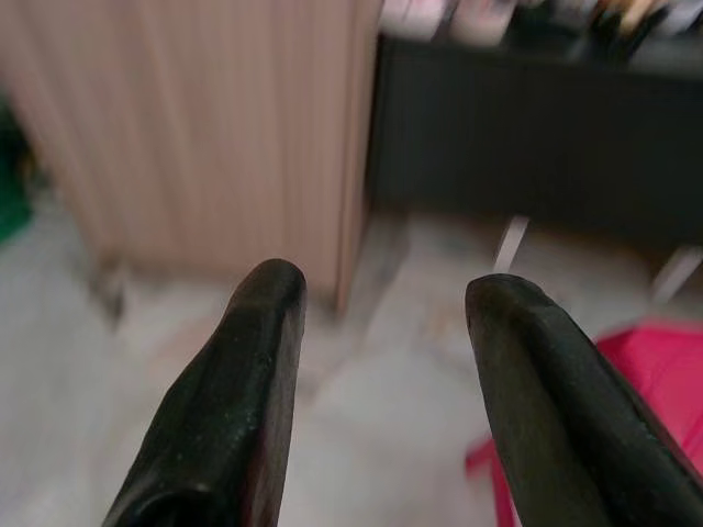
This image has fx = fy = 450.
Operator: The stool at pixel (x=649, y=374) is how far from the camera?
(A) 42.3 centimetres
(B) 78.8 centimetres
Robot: A
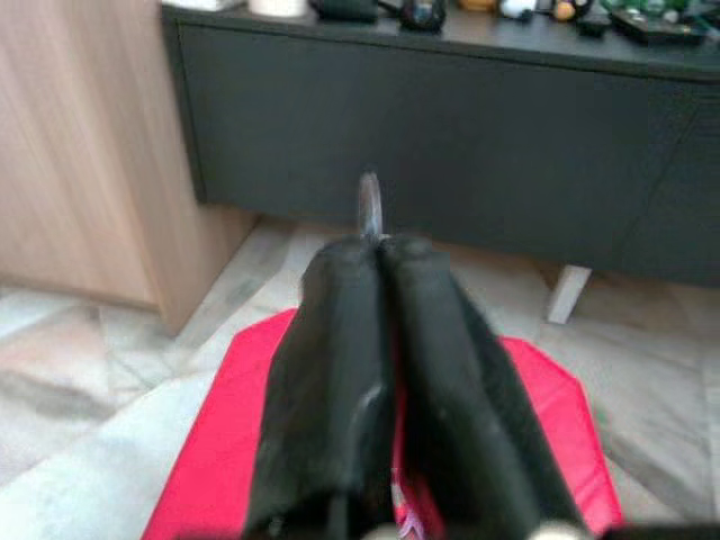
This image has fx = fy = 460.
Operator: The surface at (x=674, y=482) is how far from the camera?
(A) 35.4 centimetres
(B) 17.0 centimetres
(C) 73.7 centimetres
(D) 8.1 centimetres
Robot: C
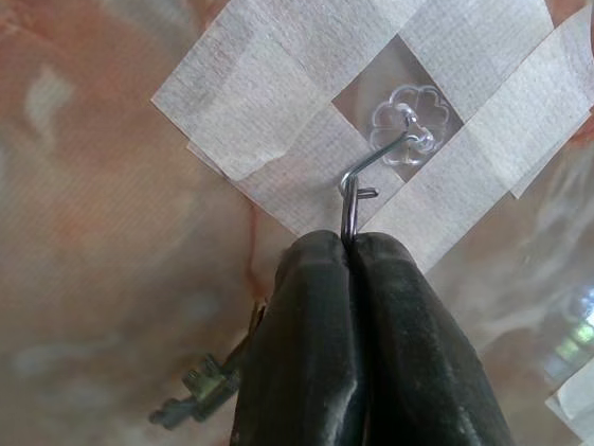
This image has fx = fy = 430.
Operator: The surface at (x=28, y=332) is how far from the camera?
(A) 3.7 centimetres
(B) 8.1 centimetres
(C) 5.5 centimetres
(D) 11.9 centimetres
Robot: D
